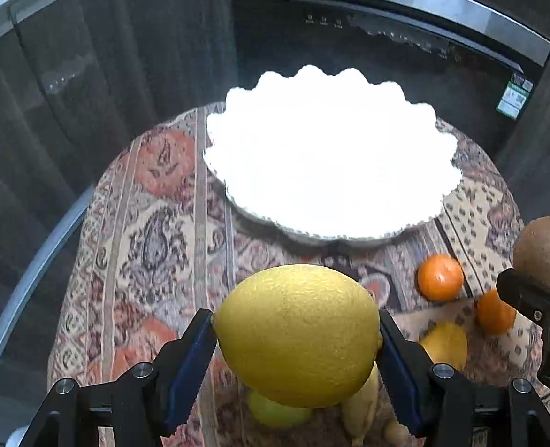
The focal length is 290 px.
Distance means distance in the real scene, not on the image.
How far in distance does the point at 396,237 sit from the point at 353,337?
237 millimetres

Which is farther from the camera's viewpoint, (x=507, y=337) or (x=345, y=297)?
(x=507, y=337)

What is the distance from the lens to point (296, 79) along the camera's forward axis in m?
0.375

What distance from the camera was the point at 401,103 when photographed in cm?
34.3

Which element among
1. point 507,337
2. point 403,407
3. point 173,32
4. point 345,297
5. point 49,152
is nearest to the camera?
point 403,407

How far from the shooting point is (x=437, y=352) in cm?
19.0

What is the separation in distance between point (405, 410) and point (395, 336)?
2.8 centimetres

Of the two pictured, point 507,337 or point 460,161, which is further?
point 460,161

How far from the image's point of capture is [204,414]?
200 millimetres

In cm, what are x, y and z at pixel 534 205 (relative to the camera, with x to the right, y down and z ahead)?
(57.7, -5.2, 45.2)

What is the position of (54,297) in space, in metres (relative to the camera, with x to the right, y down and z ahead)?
(-0.408, 0.127, 0.403)

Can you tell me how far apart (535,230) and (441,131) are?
0.352 m

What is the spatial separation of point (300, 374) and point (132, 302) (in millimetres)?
240

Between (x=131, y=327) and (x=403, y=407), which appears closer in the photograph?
(x=403, y=407)

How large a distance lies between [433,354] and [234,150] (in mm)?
285

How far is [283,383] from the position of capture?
0.081 meters

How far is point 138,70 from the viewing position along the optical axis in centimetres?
41.9

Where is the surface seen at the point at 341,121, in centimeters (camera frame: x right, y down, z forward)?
(9.2, -14.5, 38.5)

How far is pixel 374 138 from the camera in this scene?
0.369 meters

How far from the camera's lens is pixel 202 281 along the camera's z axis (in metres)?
0.274

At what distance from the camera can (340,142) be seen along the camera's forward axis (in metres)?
0.372

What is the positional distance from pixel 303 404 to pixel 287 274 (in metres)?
0.046

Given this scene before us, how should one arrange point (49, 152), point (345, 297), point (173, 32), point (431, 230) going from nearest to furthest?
point (345, 297) < point (431, 230) < point (49, 152) < point (173, 32)
